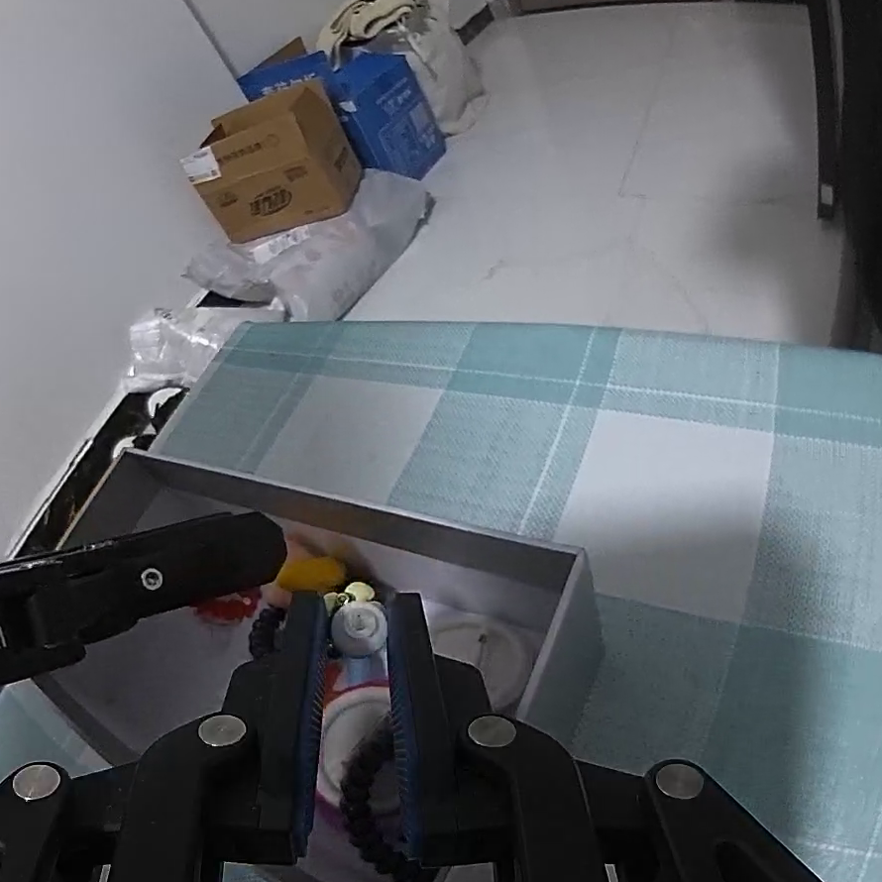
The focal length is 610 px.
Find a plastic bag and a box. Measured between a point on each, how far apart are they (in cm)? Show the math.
Plastic bag: pixel (317, 268), depth ≈ 101.0 cm
Box: pixel (278, 165), depth ≈ 98.6 cm
Difference in the image plane ≈ 20.3 cm
Depth difference = 101.0 − 98.6 = 2.4 cm
Distance = √(difference in the image plane² + depth difference²) = √(20.3² + 2.4²) = 20.4 cm
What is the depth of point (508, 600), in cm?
17.0
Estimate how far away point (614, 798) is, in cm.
6.8
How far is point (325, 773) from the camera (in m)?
0.160
